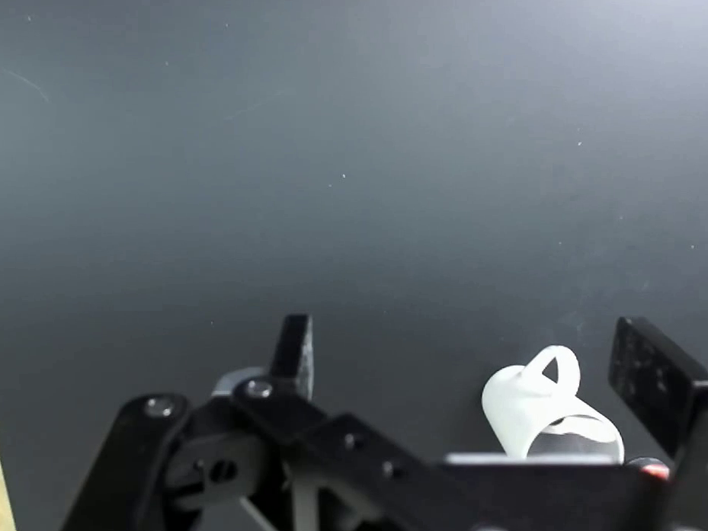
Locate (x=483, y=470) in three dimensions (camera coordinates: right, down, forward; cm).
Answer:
(2.2, 3.6, 9.6)

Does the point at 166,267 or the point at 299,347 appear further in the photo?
the point at 166,267

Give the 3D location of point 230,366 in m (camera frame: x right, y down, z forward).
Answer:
(-0.118, 0.097, 0.536)

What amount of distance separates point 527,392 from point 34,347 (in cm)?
45.1

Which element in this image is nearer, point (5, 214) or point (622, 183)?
point (5, 214)

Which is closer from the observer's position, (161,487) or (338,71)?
(161,487)

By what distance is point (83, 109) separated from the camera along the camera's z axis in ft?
1.60

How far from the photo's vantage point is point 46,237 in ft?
1.66

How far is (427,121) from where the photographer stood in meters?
0.51

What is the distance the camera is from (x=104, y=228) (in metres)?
0.51

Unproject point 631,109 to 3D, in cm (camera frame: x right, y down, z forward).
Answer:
(26.0, -14.7, 52.3)

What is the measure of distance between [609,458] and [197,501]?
431 mm

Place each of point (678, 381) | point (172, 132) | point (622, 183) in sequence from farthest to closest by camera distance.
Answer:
point (622, 183) > point (172, 132) > point (678, 381)

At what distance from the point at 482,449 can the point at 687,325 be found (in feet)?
0.80

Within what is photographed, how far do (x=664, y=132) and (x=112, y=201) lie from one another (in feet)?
1.69

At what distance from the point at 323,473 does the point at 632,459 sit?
0.61m

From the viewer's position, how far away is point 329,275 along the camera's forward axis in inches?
20.80

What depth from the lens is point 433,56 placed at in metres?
0.50

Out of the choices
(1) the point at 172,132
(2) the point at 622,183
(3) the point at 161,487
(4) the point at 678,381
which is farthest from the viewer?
(2) the point at 622,183

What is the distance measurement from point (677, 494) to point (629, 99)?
52.7 centimetres

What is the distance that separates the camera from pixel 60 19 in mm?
473

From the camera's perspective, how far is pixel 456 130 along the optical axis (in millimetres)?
514

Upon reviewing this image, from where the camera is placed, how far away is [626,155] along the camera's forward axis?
0.53m
